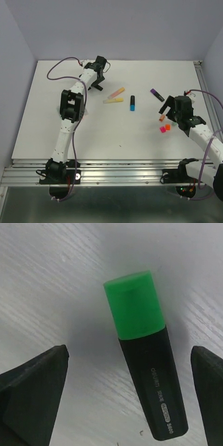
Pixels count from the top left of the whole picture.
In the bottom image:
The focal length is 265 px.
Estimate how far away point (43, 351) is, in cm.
15.8
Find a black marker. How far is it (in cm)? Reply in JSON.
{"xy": [160, 386], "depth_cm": 15.2}
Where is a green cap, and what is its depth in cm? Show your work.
Position in the image: (134, 306)
Edges: (126, 275), (143, 336)
Apparent size = √((143 − 126)² + (336 − 275)²) = 63 px
Real size ≈ 3.3 cm
Depth = focal length × real size / apparent size = 265 × 3.3 / 63 = 13.9 cm
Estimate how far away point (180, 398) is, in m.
0.16
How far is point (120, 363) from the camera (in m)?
0.16
